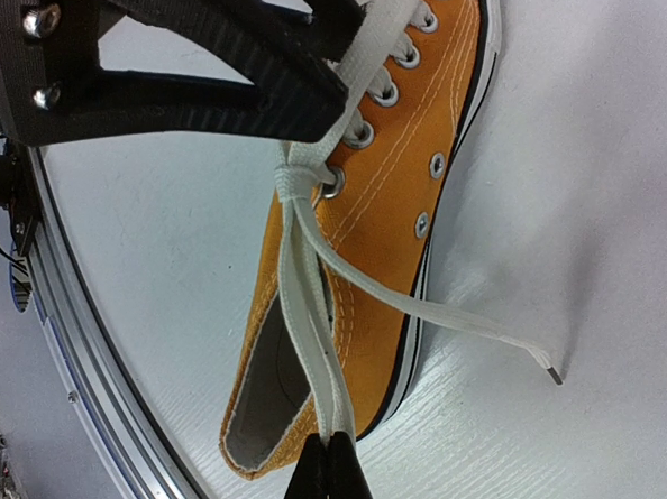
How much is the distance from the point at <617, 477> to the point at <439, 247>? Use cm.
13.4 cm
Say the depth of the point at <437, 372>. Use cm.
15.7 cm
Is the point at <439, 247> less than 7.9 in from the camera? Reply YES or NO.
YES
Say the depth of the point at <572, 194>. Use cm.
13.4 cm
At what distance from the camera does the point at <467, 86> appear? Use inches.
4.9 in
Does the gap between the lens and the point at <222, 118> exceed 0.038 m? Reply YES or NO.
YES
